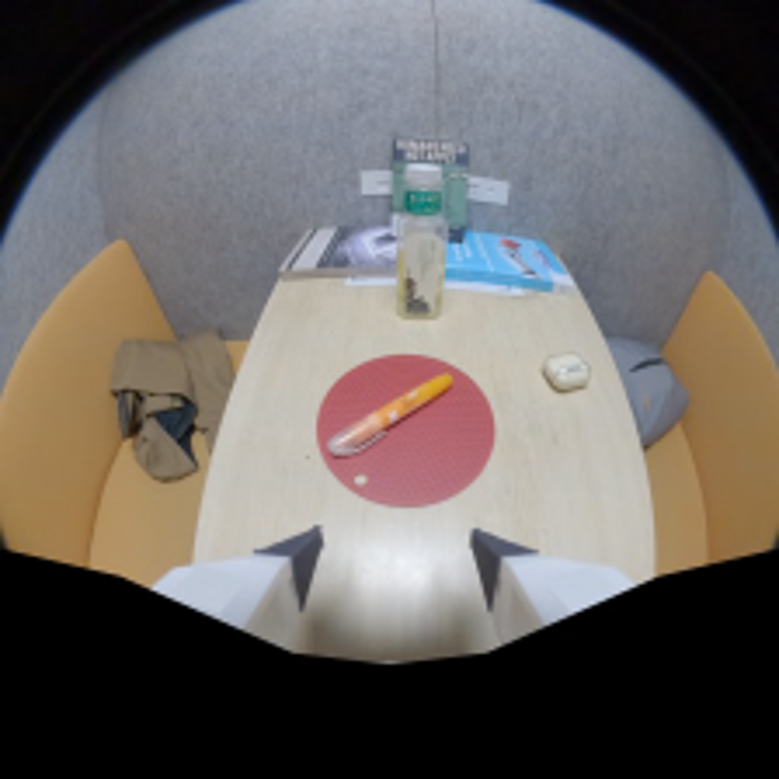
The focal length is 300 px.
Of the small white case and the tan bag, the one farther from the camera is the tan bag.
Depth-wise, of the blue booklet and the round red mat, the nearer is the round red mat.
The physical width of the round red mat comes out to 16.8 cm.
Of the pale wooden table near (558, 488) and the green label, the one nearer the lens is the pale wooden table.
